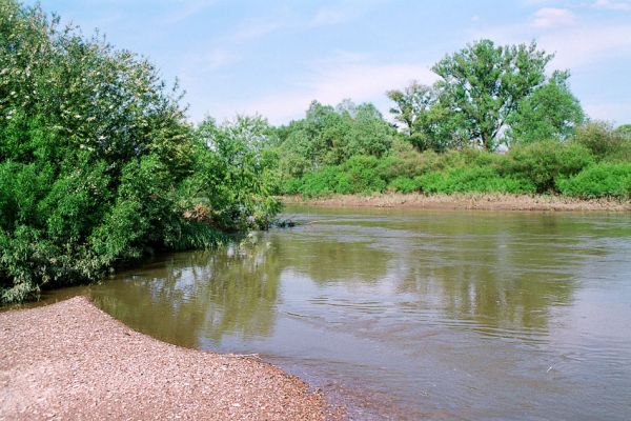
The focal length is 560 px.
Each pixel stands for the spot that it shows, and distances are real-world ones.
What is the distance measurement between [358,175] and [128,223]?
5109 cm

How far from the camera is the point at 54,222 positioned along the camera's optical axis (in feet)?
52.1

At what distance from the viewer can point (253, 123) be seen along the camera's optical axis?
3072 centimetres

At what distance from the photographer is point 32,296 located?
1537 cm

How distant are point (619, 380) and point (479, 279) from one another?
8.82 m

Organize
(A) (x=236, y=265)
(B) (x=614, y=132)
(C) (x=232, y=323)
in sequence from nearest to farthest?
(C) (x=232, y=323) < (A) (x=236, y=265) < (B) (x=614, y=132)

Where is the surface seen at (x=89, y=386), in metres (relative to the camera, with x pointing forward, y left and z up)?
(8.16, 3.30, -2.58)

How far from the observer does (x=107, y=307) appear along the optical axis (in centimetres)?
1459

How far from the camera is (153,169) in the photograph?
2016 centimetres

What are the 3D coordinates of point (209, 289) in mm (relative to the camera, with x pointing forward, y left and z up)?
(17016, 3228, -2425)

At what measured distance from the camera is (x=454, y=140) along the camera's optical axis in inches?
3009

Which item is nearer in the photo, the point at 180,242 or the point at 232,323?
the point at 232,323

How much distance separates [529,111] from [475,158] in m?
14.5

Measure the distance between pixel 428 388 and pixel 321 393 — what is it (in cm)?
175

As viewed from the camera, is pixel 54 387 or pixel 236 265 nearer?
pixel 54 387

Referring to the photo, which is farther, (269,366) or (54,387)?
(269,366)

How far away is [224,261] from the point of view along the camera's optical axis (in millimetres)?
23000

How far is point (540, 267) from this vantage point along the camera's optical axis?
19750mm

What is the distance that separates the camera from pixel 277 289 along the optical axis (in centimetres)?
1706

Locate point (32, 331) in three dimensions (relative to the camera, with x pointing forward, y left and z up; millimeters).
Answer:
(11273, 5735, -2437)

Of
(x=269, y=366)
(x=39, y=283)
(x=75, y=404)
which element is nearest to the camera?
(x=75, y=404)

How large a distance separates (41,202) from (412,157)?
53679mm

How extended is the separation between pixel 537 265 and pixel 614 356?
1015cm
